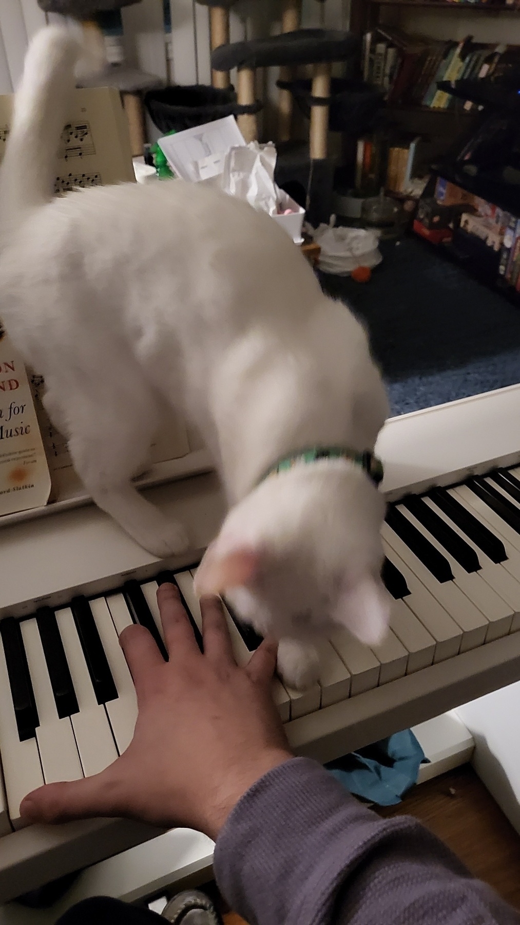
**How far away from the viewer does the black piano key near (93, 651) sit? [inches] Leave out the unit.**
25.9

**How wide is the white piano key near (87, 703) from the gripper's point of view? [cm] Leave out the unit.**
2.4

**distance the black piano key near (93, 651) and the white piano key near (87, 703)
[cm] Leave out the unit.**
4.4

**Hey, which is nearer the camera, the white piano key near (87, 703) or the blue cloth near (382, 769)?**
white piano key

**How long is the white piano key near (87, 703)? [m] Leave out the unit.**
0.129

